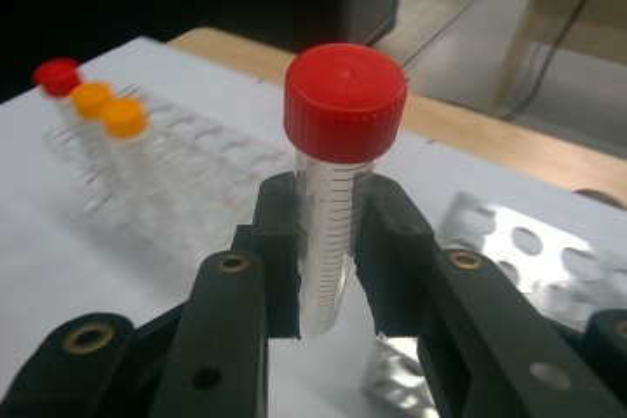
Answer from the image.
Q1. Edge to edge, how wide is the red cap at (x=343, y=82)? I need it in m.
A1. 0.018 meters

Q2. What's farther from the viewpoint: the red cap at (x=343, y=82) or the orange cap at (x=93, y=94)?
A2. the orange cap

